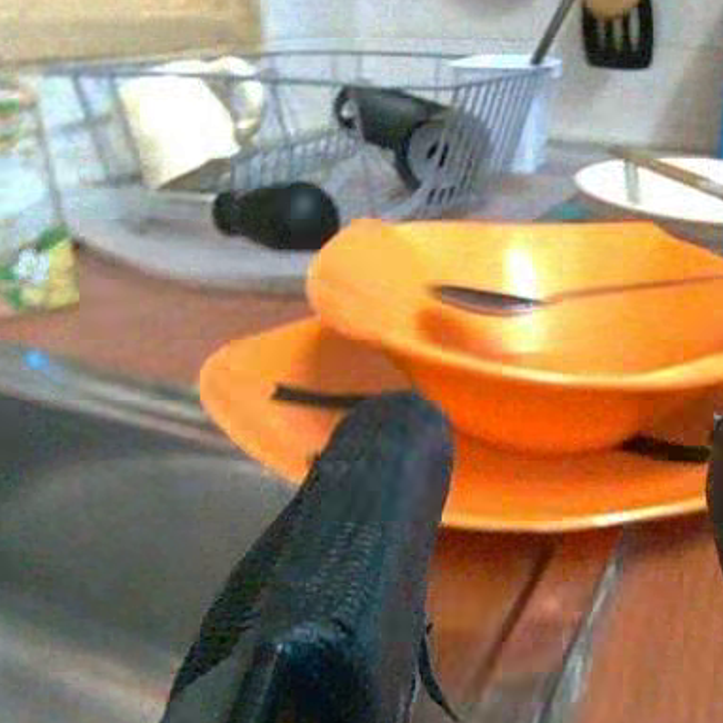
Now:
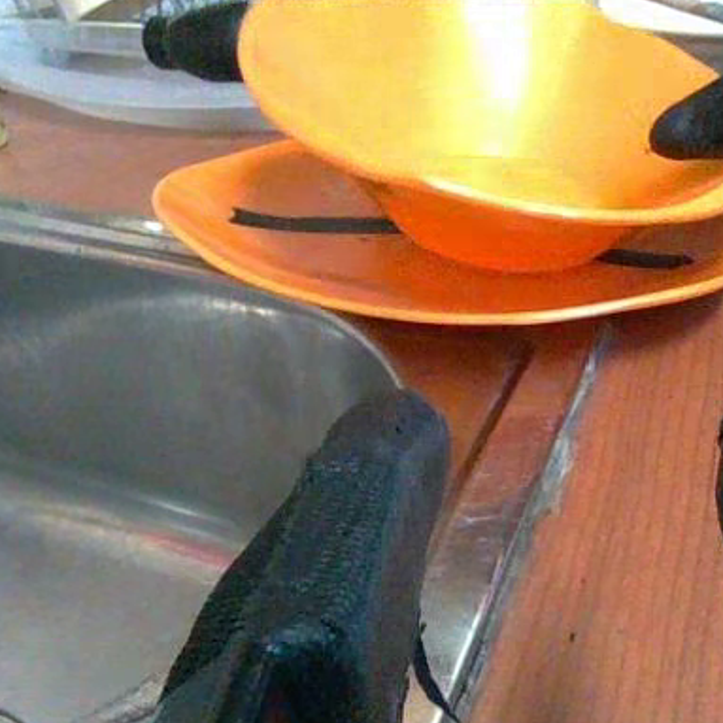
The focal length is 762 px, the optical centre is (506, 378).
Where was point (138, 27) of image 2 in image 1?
[210, 199]
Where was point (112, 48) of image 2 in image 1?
[185, 215]
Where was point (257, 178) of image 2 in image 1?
[300, 355]
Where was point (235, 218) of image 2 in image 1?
[273, 396]
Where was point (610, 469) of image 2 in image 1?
[624, 691]
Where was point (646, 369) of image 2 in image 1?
[668, 573]
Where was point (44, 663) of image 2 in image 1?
out of view
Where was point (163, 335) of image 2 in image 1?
[195, 503]
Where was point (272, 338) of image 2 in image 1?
hidden
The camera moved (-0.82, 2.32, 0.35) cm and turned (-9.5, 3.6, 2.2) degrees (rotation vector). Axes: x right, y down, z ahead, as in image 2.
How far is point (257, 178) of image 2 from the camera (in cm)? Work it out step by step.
Same point in image 1: (300, 355)
Lens distortion: small
With the camera's turn undone = (300, 355) rotated by (9.5, -3.6, -2.2) degrees = (240, 234)
Parallax in y = 234 - 178 = 56 px
Pixels from centre = 234 - 378 = -144 px
Depth = (focal length * move down - pixels from centre * move ahead) / parallax = (762 * 2.32 - (-144) * 0.35) / 56 = (1767.84 - (-50.4)) / 56 = 1818.24 / 56 = 32.5 cm
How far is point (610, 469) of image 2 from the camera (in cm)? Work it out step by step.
Same point in image 1: (624, 691)
Lens distortion: small
With the camera's turn undone = (624, 691) rotated by (9.5, -3.6, -2.2) degrees = (579, 546)
Parallax in y = 546 - 469 = 77 px
Pixels from centre = 546 - 378 = 168 px
Depth = (focal length * move down - pixels from centre * move ahead) / parallax = (762 * 2.32 - 168 * 0.35) / 77 = (1767.84 - 58.8) / 77 = 1709.04 / 77 = 22.2 cm
